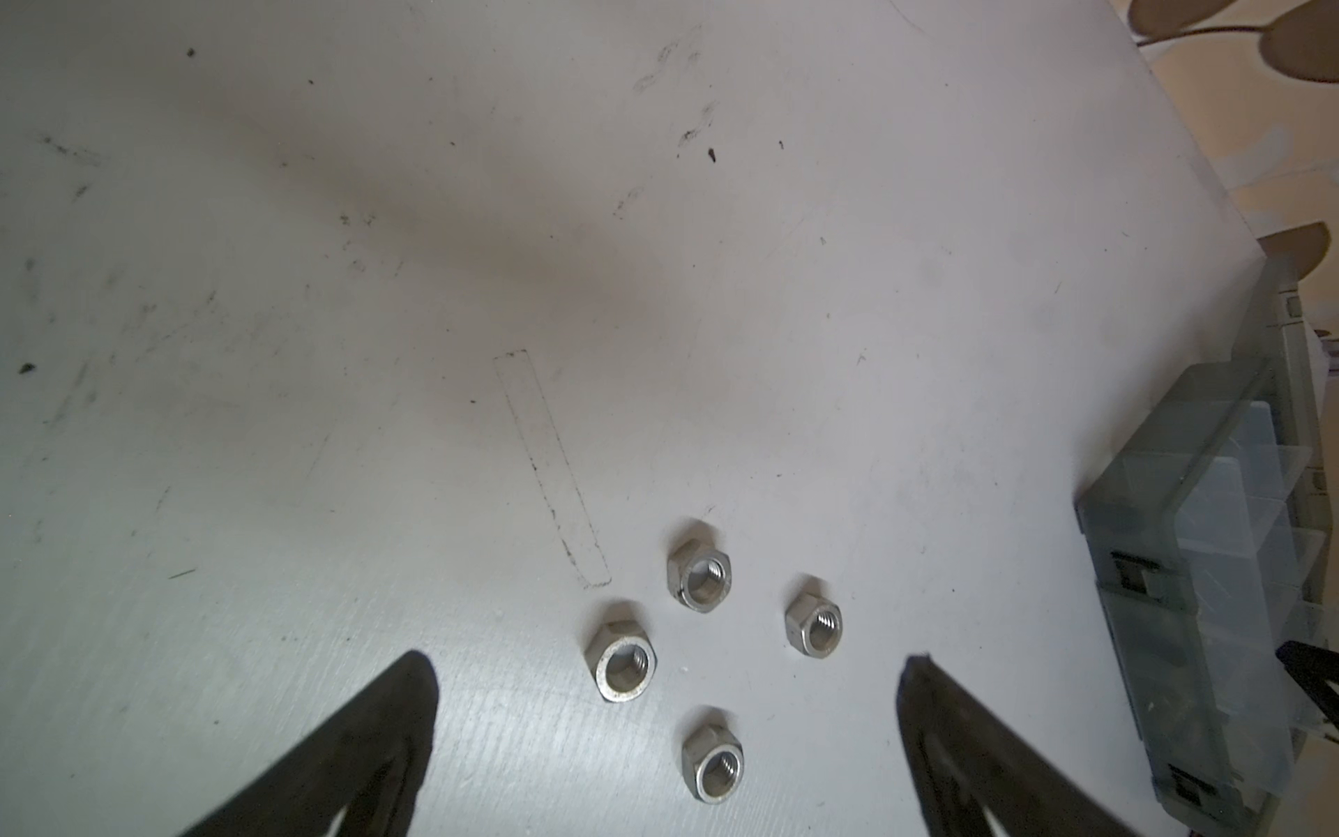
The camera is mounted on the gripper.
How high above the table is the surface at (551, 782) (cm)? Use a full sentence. The surface at (551, 782) is 0.0 cm above the table.
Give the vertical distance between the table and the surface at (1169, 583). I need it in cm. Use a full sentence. Relative to the table, the height of the surface at (1169, 583) is 4.2 cm.
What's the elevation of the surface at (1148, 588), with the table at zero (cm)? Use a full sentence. Measured up from the table, the surface at (1148, 588) is at 3.0 cm.
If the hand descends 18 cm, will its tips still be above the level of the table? Nope
